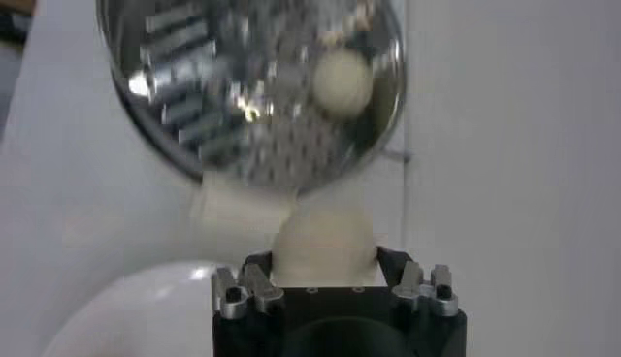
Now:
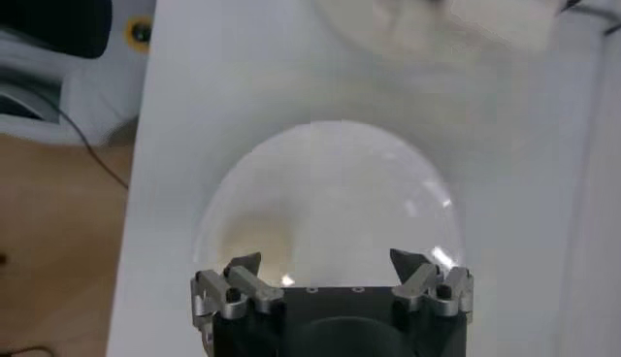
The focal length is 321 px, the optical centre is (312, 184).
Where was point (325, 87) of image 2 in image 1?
[168, 228]
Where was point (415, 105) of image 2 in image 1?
[253, 233]
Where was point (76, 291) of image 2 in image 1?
out of view
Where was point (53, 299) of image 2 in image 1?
out of view
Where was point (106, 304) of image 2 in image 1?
out of view
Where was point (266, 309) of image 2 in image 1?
on the gripper
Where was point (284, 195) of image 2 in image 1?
[127, 333]
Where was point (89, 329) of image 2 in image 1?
out of view
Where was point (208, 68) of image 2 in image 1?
[49, 224]
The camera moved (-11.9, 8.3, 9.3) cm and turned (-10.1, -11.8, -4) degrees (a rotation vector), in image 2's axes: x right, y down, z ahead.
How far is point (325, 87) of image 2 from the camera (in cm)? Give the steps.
In image 1: (168, 228)
Lens distortion: small
Corrected for the turn = (168, 228) rotated by (10.1, 11.8, 4) degrees = (242, 163)
Shift in x = 242 − 325 = -83 px
Pixels from centre = 242 − 312 = -70 px
Depth = (focal length × move right − pixels from centre × move ahead) / shift = (321 × (-11.9) − (-70) × 9.3) / (-83) = (-3819.9 − (-651)) / (-83) = -3168.9 / (-83) = 38.2 cm
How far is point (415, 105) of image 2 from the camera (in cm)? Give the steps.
In image 1: (253, 233)
Lens distortion: small
Corrected for the turn = (253, 233) rotated by (10.1, 11.8, 4) degrees = (319, 174)
Shift in x = 319 − 415 = -96 px
Pixels from centre = 319 − 312 = 7 px
Depth = (focal length × move right − pixels from centre × move ahead) / shift = (321 × (-11.9) − 7 × 9.3) / (-96) = (-3819.9 − 65.1) / (-96) = -3885 / (-96) = 40.5 cm
